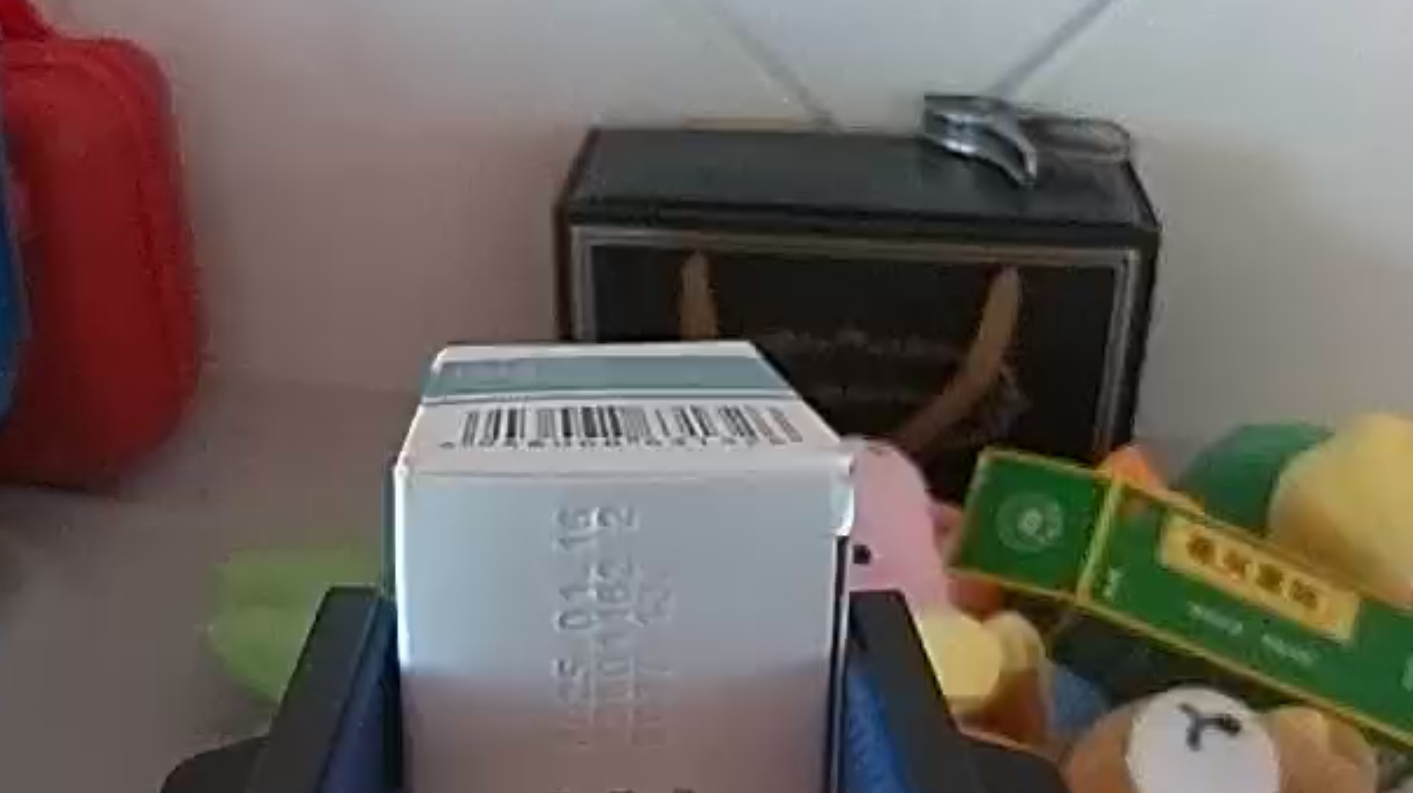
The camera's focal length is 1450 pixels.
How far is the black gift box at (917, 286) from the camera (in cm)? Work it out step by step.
Physical size ~ 27.7 cm
Edges: (553, 238), (1149, 317)
Size in the image = sqrt((1149 - 553)**2 + (317 - 238)**2) = 601 px
Depth = focal length * physical size / size in the image = 1450 * 27.7 / 601 = 66.8 cm
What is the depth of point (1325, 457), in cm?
52.7
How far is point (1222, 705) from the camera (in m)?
0.347
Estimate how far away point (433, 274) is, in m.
0.826
